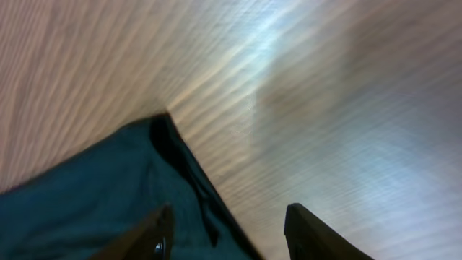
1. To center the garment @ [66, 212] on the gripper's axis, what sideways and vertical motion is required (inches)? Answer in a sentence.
The alignment correction needed for the garment @ [66, 212] in the tool frame is 8.1in to the left and 5.7in down.
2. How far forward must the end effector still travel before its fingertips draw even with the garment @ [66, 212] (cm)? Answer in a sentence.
Along the tool axis, the garment @ [66, 212] sits beyond the tool tip by 14.9cm.
